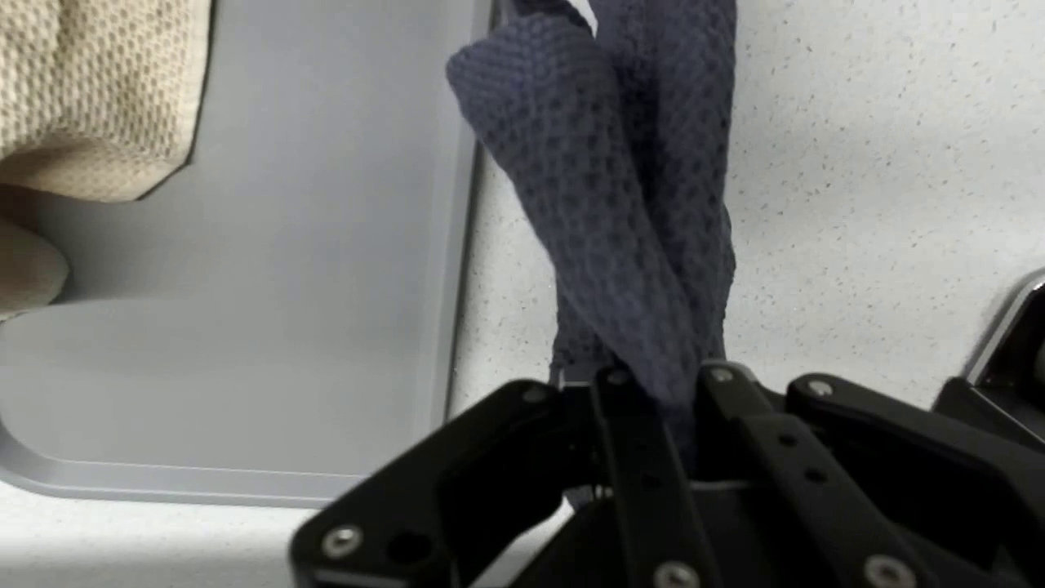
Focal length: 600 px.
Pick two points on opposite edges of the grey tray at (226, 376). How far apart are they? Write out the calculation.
True size ≈ 22.5 cm
Edges: (42, 223), (460, 268)
Apparent size = √((460 - 42)² + (268 - 223)²) = 420 px
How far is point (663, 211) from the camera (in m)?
0.143
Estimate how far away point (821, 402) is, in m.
0.116
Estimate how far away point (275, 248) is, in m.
0.343
